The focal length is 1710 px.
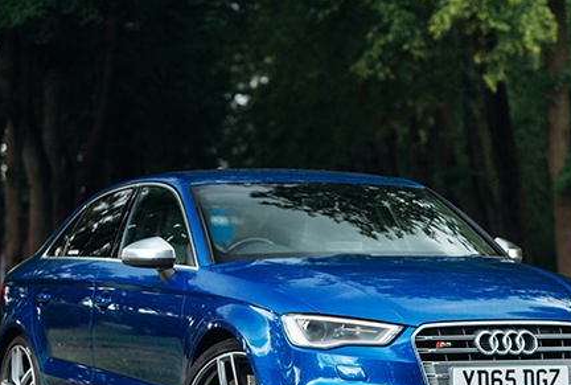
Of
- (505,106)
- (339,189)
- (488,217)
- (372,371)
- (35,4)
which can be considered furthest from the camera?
(488,217)

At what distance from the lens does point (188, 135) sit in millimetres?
45954

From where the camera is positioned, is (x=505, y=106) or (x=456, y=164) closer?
(x=505, y=106)

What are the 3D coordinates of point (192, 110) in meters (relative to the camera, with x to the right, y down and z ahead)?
(-2.39, -2.10, 43.99)

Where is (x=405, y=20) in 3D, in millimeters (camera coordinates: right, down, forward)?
(2059, -2956, 29383)

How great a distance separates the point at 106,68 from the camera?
36.7 m

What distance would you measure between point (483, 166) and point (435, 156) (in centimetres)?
577

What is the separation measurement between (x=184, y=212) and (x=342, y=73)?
28.8 m

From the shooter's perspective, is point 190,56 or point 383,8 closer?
point 383,8

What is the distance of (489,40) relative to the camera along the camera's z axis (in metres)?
30.1

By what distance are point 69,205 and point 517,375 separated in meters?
31.3

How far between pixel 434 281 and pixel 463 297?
23 centimetres

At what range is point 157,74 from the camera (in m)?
41.5

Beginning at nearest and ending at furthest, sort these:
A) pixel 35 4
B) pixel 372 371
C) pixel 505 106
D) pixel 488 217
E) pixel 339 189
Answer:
pixel 372 371 → pixel 339 189 → pixel 35 4 → pixel 505 106 → pixel 488 217

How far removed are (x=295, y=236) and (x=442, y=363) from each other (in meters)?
1.46

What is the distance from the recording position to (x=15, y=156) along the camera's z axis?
38.6 metres

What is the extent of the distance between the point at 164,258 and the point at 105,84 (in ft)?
92.5

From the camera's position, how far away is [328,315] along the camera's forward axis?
8047 mm

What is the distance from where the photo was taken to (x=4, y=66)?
33107 millimetres

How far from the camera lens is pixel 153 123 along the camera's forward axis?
43486mm

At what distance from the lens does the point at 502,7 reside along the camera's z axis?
26.2 metres

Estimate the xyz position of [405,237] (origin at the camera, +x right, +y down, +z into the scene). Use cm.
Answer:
(67, 25, 948)

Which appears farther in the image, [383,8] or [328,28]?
[328,28]
